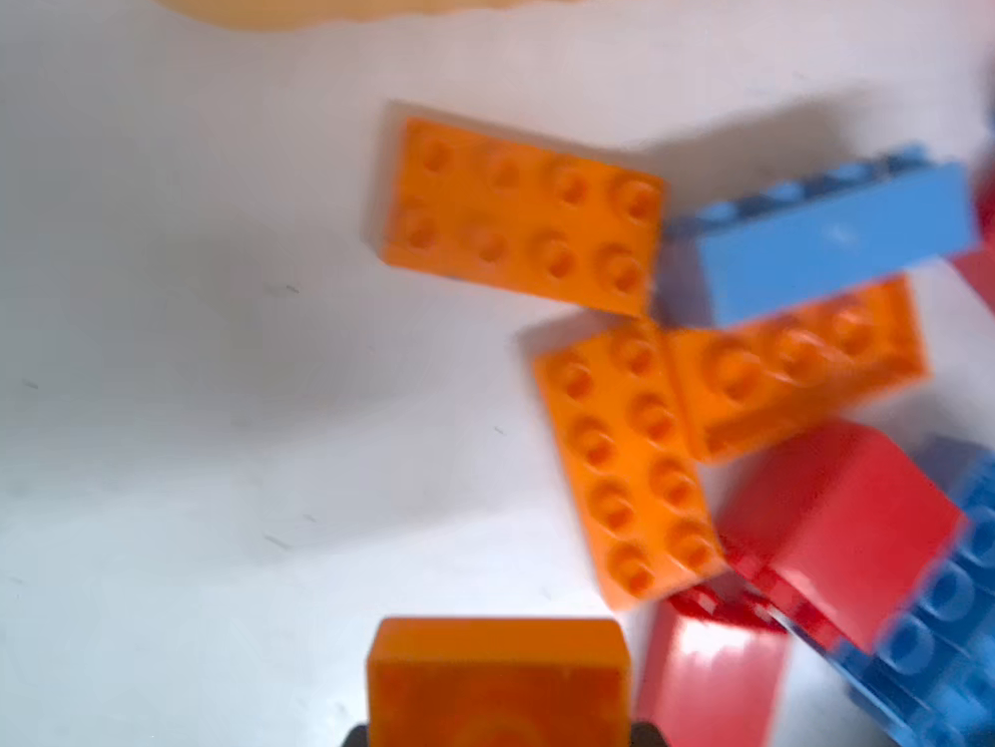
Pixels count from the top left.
[request] Which direction, left or right in the image, do you nudge the orange studded plastic brick near <515, 217> to move it nearer the light blue brick near <763, 254>?
[reply] right
[request] If this photo were rotated 90 degrees counterclockwise, would the light blue brick near <763, 254> end up above or below the orange studded plastic brick near <515, 217>?
[reply] above
